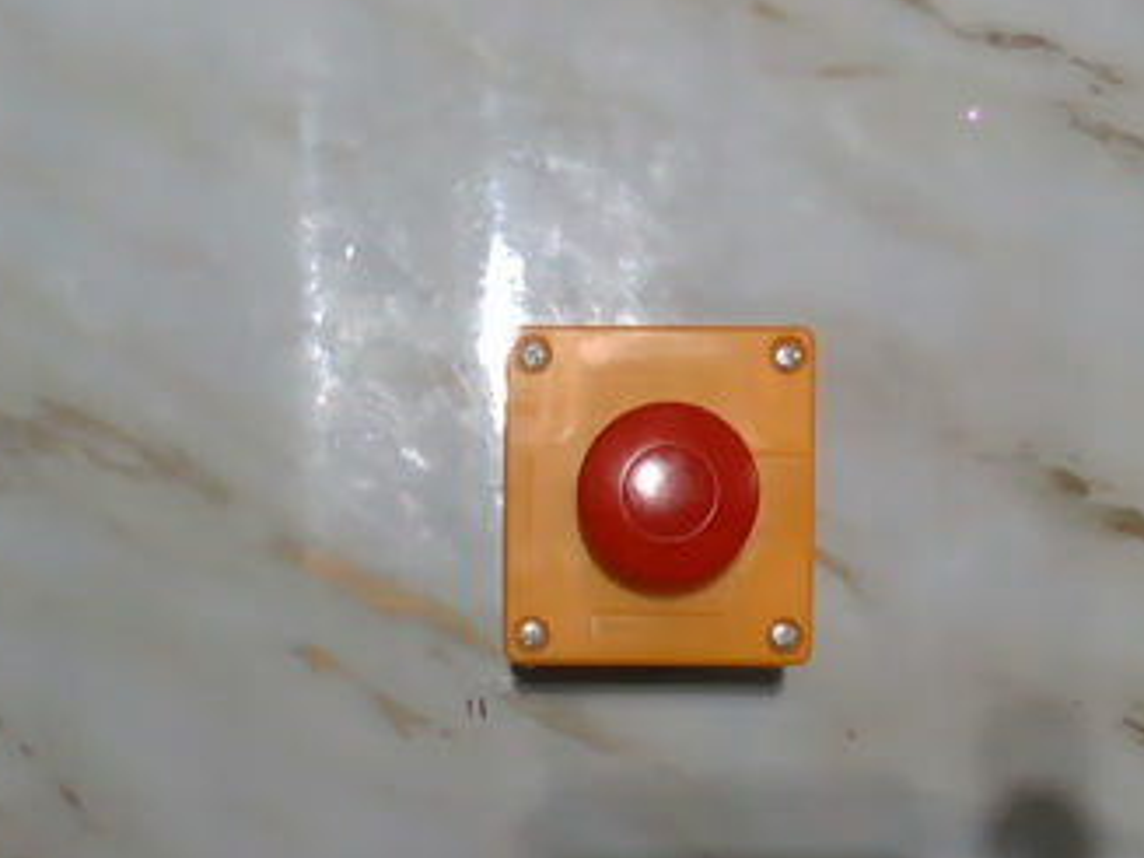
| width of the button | 0.04 m |
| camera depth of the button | 0.35 m |
